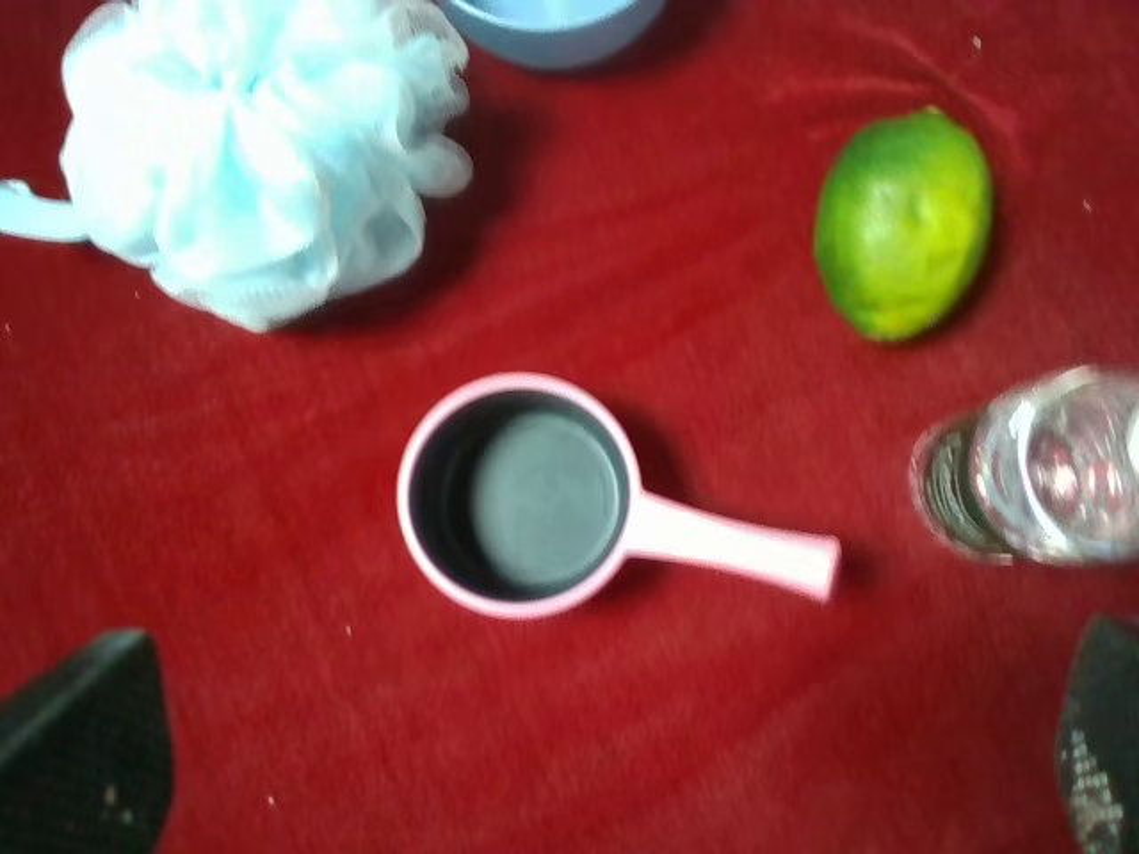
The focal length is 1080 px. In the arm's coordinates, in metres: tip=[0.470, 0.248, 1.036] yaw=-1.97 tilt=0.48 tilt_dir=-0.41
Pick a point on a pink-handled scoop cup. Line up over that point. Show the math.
Pink-handled scoop cup: at (524, 502)
Going straight down, the gripper lands at: (584, 576)
Error right in the picture ≈ -0.023 m
Error up in the picture ≈ 0.027 m
Picture right, in the arm's axes = (cos(yaw), sin(yaw)) = (cos(-1.97), sin(-1.97)) = (-0.389, -0.921)
Picture up, in the arm's axes = (-sin(yaw), cos(yaw)) = (0.921, -0.389)
Move = error right · picture right + error up · picture up = -0.023 · (-0.389, -0.921) + 0.027 · (0.921, -0.389) = (0.034, 0.011) m
New position = tip + move = (0.470, 0.248) + (0.034, 0.011) = (0.504, 0.259) m
Length of the move = √(0.034² + 0.011²) = 0.036 m
Already lined up (within 0.02 m)? 0.036 ≥ 0.02, so no
